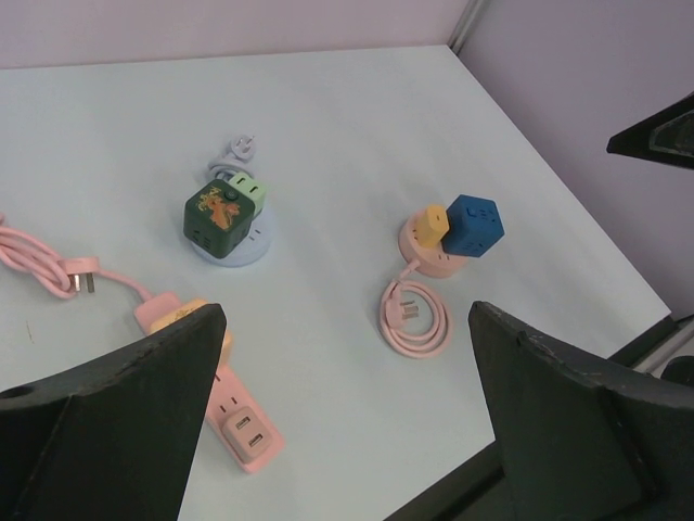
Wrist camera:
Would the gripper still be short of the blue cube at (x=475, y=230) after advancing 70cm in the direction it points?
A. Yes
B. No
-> B
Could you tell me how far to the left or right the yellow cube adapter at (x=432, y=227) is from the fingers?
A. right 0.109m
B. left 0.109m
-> A
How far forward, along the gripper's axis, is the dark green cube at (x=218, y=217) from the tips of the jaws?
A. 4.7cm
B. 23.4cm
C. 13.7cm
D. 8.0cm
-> B
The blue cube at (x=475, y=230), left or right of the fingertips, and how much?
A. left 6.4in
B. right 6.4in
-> B
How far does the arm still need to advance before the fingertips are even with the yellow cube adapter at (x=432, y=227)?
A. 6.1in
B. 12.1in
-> B
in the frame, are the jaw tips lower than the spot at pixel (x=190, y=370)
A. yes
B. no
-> B
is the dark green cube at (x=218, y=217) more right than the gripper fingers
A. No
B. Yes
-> A
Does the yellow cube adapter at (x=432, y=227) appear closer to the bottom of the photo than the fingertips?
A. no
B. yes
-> A
